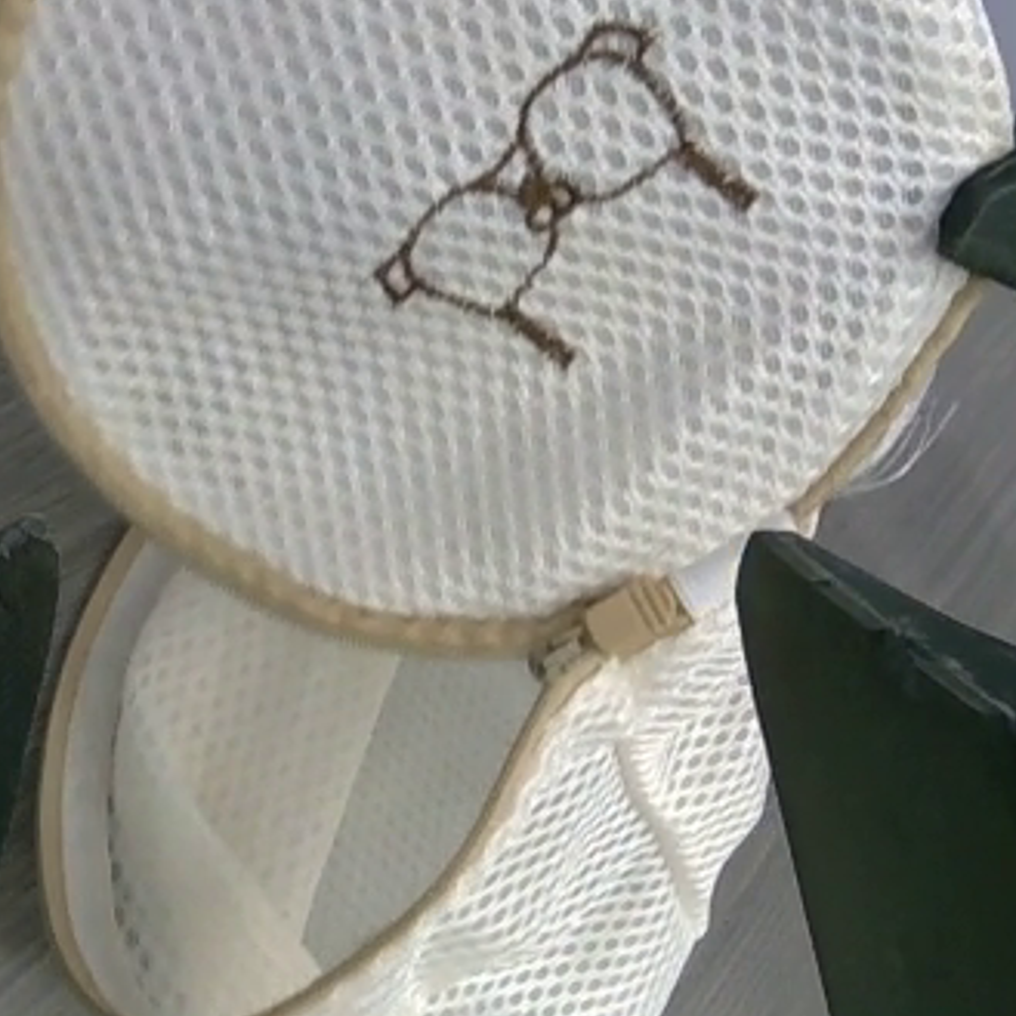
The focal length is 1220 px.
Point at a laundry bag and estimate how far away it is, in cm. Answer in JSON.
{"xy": [483, 97], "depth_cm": 17.6}
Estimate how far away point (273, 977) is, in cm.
22.2
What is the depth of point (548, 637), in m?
0.21
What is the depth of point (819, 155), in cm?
18.5
